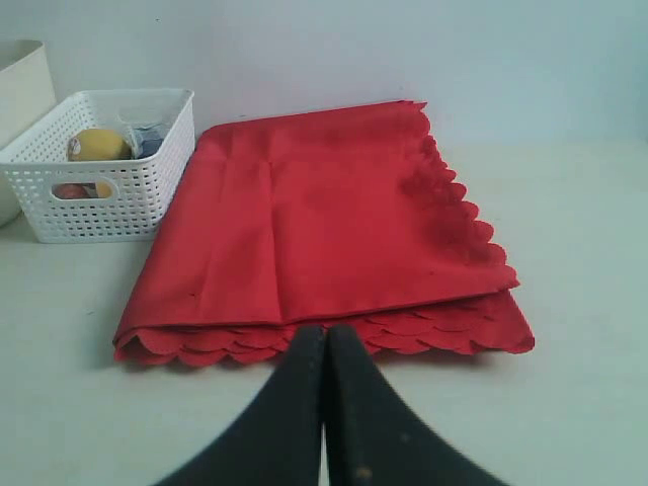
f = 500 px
From the camera's point of view, which is nearer: the cloth located at 324,222 or point 529,179? Reply in plain English. -> Between the cloth located at 324,222 and point 529,179, the one more in the foreground is the cloth located at 324,222.
Any idea how far the cloth located at 324,222 is from point 552,235 (cm)? Reply in plain English. -> The distance of the cloth located at 324,222 from point 552,235 is about 22.4 centimetres.
i need the depth for the basket located at 101,193
Measure in cm. Reply in plain English. -> Judging by eye, the basket located at 101,193 is 46.4 centimetres from the camera.
What is the depth value of point 99,256 (cm)? Reply in plain English. -> The depth of point 99,256 is 47.5 centimetres.
Estimate the camera's range to point 89,439. Measure in cm. Reply in plain English. -> The camera is separated from point 89,439 by 30.5 centimetres.
Check whether point 640,309 lies at a greater depth than point 45,430. (yes/no) -> yes
